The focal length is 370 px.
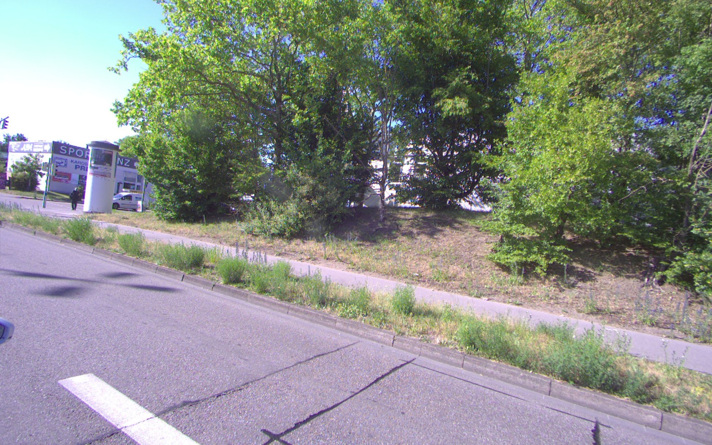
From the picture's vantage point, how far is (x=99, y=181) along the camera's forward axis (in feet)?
68.4

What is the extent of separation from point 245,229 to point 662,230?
1307 centimetres

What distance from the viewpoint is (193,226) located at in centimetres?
1640

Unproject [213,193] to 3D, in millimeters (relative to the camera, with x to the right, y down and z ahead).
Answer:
(-6478, -1706, 16418)

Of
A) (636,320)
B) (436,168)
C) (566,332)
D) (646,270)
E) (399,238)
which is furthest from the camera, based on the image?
(436,168)

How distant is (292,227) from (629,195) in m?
10.4

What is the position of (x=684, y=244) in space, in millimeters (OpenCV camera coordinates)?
(7663, 283, 8573)

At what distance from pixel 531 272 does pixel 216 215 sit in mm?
13928

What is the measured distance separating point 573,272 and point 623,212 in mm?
1837

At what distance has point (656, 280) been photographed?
873 centimetres

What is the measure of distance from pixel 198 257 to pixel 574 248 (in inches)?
405

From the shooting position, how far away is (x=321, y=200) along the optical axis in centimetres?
1379

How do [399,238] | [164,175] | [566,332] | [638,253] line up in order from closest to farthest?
[566,332] < [638,253] < [399,238] < [164,175]

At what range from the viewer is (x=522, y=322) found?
5906 millimetres

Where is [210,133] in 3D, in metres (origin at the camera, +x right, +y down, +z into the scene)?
(-6.95, -4.50, 17.29)

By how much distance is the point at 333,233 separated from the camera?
46.0 feet

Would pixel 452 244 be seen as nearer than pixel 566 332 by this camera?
No

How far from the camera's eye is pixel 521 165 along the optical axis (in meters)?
11.0

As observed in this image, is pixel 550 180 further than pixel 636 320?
Yes

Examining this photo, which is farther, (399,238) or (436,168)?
(436,168)

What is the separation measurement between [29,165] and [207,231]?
4291 cm

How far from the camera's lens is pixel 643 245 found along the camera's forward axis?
10.5 m

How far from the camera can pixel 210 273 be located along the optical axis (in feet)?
26.4
